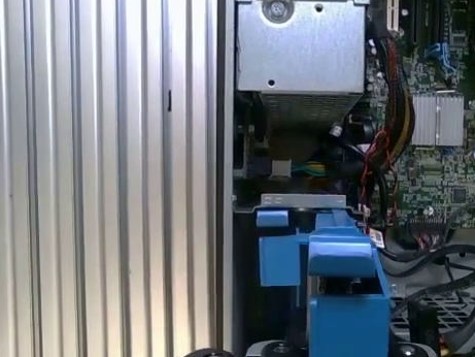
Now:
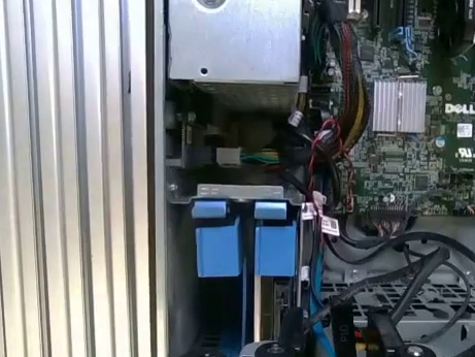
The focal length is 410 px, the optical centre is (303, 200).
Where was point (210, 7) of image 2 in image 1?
[277, 22]
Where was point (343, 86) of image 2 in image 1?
[387, 99]
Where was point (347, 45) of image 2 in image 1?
[394, 60]
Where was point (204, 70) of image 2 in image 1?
[271, 82]
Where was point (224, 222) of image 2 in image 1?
[286, 231]
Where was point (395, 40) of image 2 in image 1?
[431, 57]
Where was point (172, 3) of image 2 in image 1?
[241, 18]
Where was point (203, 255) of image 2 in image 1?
[265, 264]
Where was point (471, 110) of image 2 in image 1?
out of view
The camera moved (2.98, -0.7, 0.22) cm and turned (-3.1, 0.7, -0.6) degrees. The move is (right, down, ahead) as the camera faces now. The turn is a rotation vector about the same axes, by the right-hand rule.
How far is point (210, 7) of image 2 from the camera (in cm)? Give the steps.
Same point in image 1: (277, 22)
Lens distortion: small
Corrected for the turn = (277, 22) rotated by (3.1, -0.7, 0.6) degrees = (273, -5)
Disparity in x = 273 - 210 = 63 px
Pixels from centre = 273 - 303 = -30 px
Depth = (focal length × move right - pixels from centre × move ahead) / disparity = (410 × 2.98 - (-30) × 0.22) / 63 = (1221.8 - (-6.6)) / 63 = 1228.4 / 63 = 19.5 cm
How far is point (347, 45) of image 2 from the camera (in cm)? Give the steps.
Same point in image 1: (394, 60)
Lens distortion: small
Corrected for the turn = (394, 60) rotated by (3.1, -0.7, 0.6) degrees = (392, 36)
Disparity in x = 392 - 347 = 45 px
Pixels from centre = 392 - 303 = 89 px
Depth = (focal length × move right - pixels from centre × move ahead) / disparity = (410 × 2.98 - 89 × 0.22) / 45 = (1221.8 - 19.58) / 45 = 1202.22 / 45 = 26.7 cm
